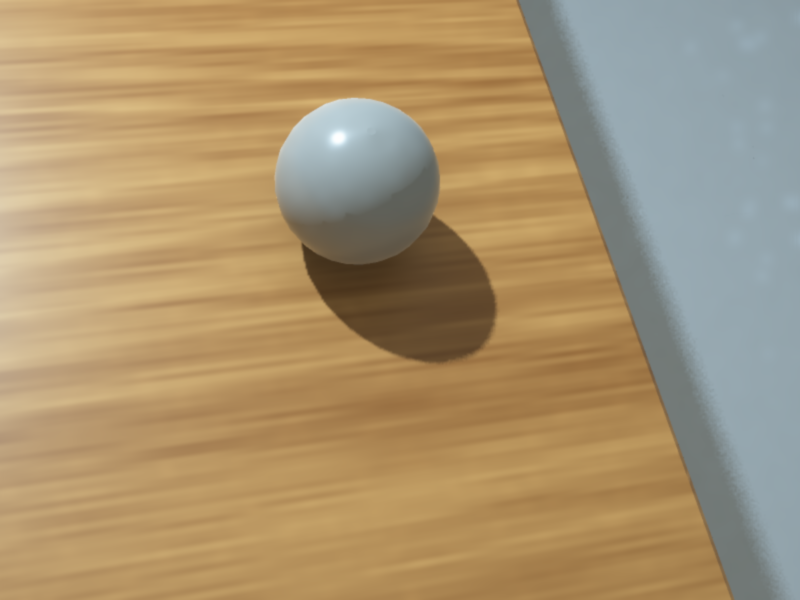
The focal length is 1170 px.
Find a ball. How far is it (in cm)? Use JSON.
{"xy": [357, 181], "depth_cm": 28.1}
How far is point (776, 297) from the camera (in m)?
1.165
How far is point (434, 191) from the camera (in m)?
0.295
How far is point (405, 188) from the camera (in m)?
0.285
